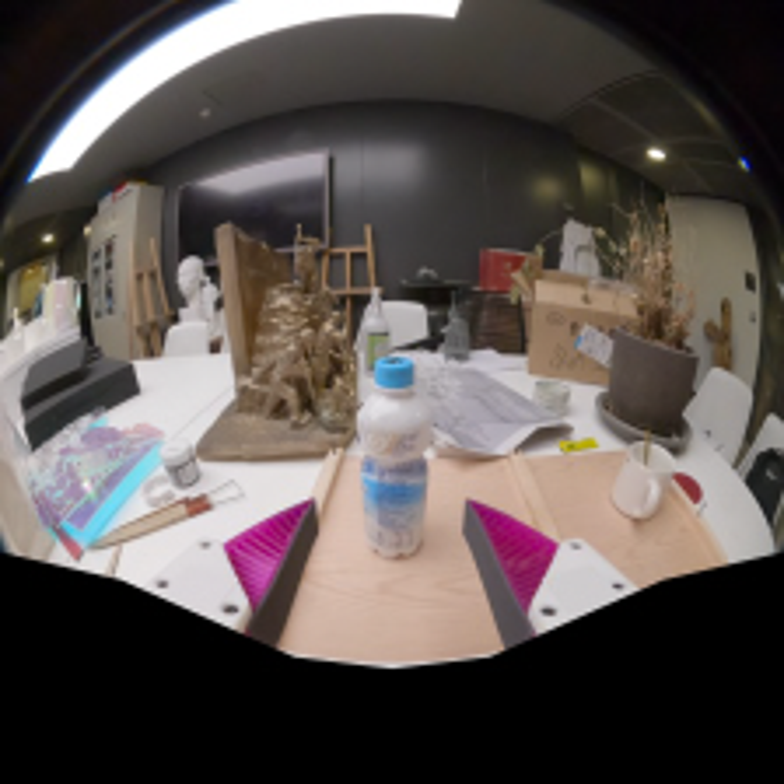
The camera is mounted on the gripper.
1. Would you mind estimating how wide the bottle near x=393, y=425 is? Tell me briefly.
About 4.7 cm.
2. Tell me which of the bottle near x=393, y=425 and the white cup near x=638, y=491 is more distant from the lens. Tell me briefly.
Farther: the white cup
